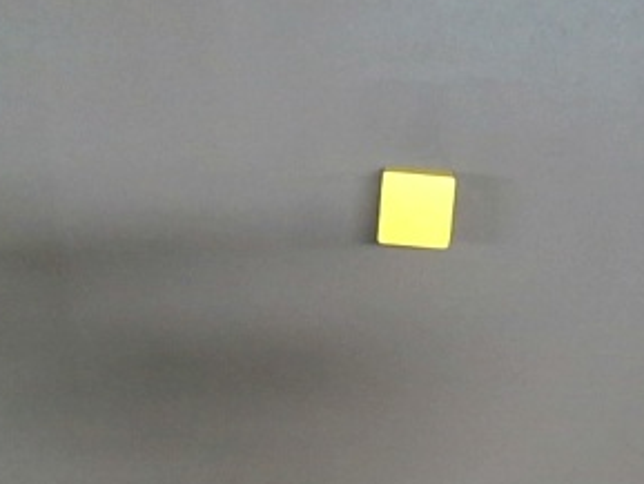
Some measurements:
The distance between the lens and the surface at (197,221) is 650 mm.
The estimated depth of the surface at (593,295) from the camera is 625 mm.
The picture puts the surface at (244,155) at a depth of 637 mm.
